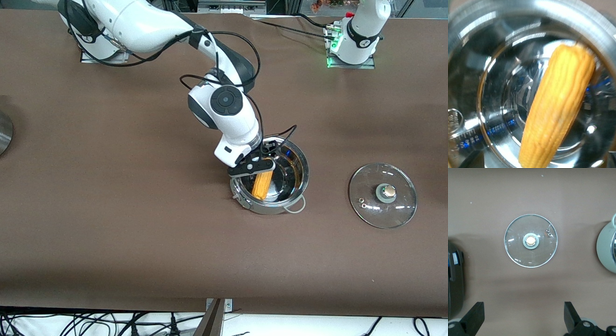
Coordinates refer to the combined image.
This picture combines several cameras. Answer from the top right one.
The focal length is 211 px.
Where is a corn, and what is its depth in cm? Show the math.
Location: (557, 104)
Opposite edges: (533, 100), (576, 117)
Span in the image = √((576 − 533)² + (117 − 100)²) = 46 px
Physical span ≈ 4.6 cm
Depth = focal length × physical span / span in the image = 211 × 4.6 / 46 = 21.1 cm
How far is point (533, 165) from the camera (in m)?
0.224
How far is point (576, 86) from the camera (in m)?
0.200
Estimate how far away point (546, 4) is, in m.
0.166
